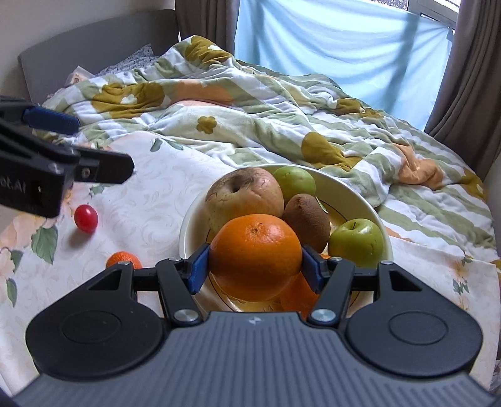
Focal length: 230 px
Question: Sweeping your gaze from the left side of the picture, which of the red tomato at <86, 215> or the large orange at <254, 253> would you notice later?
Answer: the large orange

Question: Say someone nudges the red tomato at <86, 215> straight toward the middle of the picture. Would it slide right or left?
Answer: right

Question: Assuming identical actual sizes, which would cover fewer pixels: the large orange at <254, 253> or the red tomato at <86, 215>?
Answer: the red tomato

